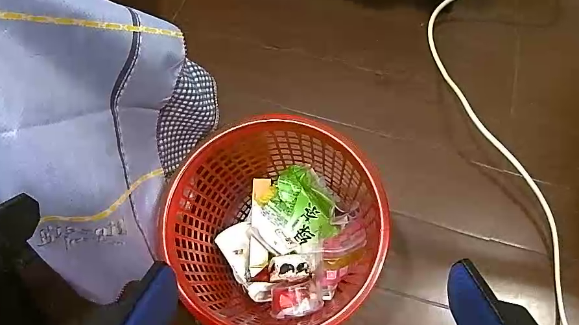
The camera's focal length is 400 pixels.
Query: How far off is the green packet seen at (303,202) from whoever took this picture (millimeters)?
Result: 435 mm
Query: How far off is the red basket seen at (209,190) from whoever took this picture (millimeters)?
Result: 417 mm
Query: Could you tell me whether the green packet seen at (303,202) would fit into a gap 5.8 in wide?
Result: Yes
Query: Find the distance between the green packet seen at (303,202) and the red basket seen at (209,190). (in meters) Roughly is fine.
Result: 0.10 m
